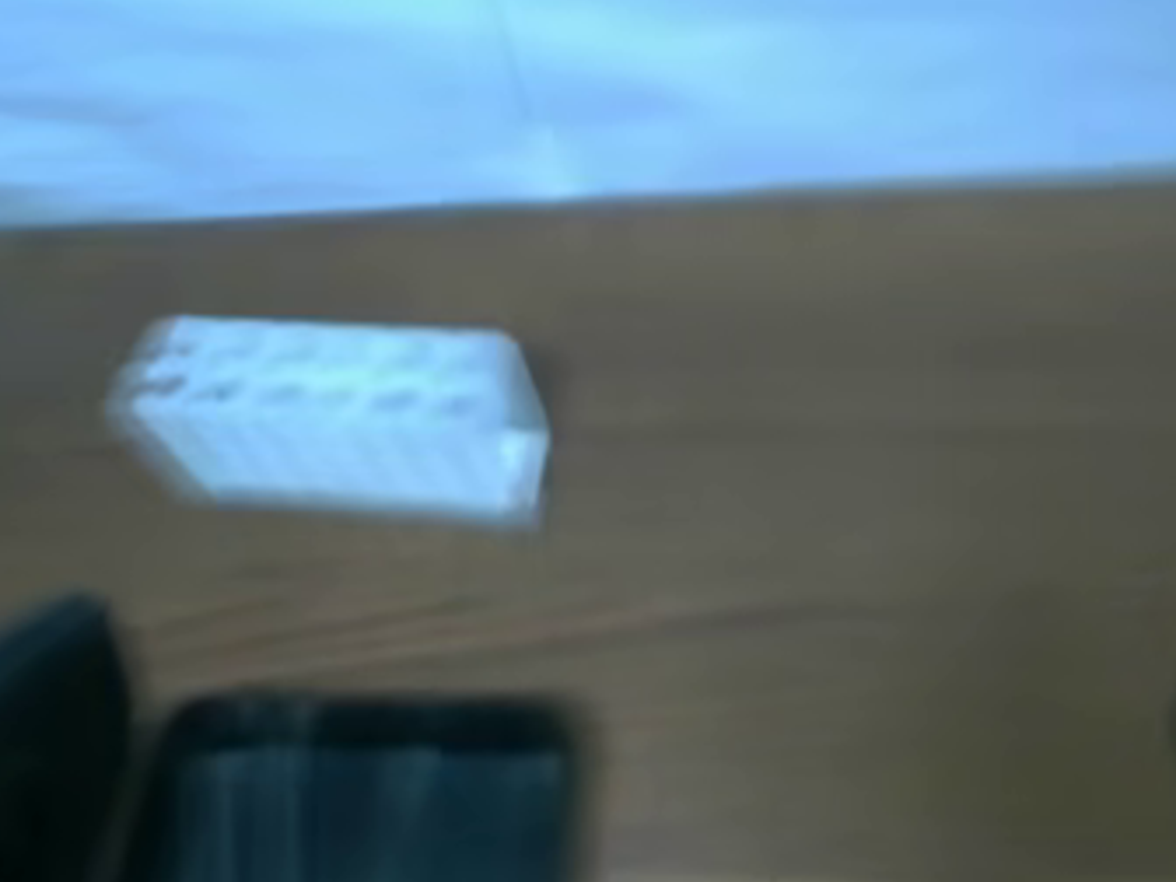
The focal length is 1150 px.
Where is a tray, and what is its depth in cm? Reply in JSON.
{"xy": [369, 729], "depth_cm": 50.9}
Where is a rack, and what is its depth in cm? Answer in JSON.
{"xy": [334, 414], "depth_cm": 52.4}
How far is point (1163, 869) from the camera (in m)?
0.439
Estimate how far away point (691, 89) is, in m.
0.629
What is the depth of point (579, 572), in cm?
54.8
